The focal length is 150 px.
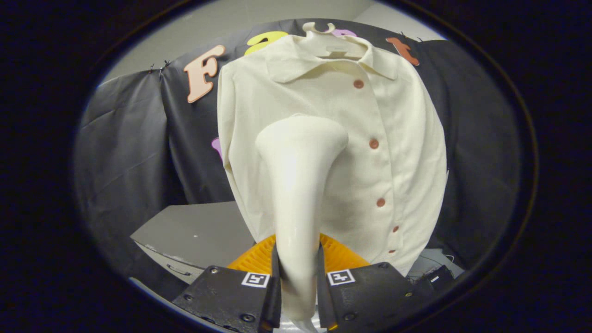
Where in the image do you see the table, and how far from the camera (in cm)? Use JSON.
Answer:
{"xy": [198, 231], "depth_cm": 31.9}

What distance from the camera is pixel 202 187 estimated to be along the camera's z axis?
69.8cm

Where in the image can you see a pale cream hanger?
(330, 41)

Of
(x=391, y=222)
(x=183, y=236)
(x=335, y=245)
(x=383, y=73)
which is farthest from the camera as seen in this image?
(x=183, y=236)

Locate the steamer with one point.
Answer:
(296, 185)

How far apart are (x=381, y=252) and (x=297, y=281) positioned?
232 mm

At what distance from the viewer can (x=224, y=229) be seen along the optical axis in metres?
0.327

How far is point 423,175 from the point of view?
199mm

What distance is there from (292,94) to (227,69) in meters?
0.138

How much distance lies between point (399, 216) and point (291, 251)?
217 millimetres

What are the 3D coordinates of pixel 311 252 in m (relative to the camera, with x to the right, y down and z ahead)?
(0.009, 0.067, 0.097)

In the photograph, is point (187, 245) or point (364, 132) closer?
point (364, 132)

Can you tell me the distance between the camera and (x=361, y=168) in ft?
0.638

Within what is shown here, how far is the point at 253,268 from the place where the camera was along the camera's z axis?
0.077 m

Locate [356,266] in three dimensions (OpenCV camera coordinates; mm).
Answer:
(38, 71, 76)

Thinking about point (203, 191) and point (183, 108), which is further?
point (203, 191)

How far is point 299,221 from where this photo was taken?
0.102m

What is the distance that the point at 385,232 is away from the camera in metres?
0.216

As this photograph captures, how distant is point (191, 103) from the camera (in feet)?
1.754

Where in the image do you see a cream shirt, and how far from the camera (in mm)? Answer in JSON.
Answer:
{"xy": [397, 153], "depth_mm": 190}
